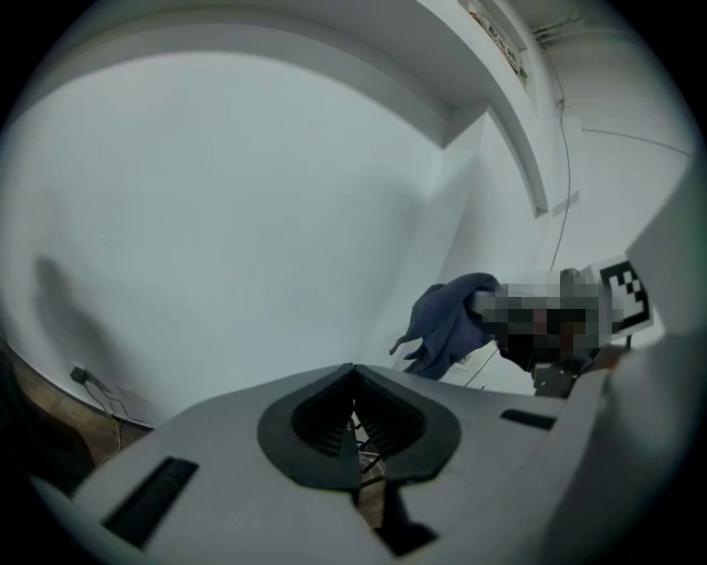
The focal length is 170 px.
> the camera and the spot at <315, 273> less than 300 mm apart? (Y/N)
N
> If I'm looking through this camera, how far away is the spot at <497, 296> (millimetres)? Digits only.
132
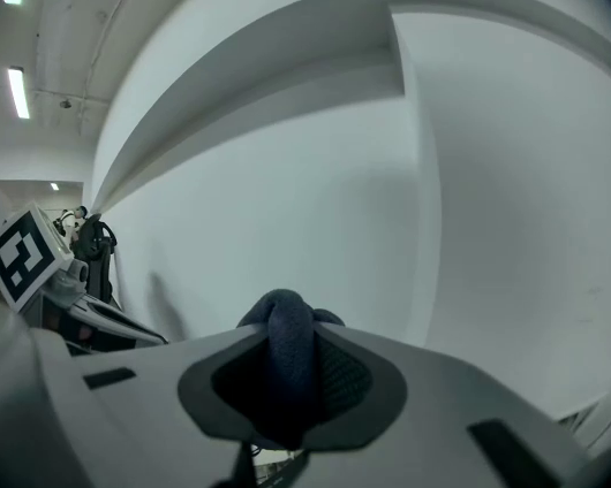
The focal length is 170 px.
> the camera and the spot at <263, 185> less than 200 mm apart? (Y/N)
N
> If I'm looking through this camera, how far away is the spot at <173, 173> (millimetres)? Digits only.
559
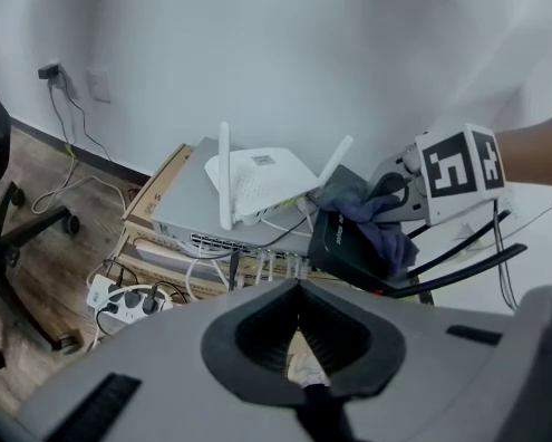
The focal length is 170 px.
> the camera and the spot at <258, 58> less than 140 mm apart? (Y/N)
N
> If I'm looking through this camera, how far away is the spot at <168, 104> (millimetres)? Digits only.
314
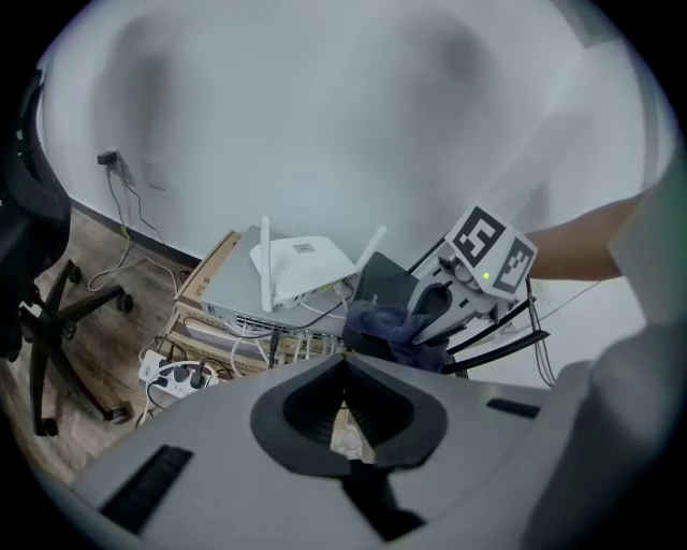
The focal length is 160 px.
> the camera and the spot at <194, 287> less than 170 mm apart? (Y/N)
N
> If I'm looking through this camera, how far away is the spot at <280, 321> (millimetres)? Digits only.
218
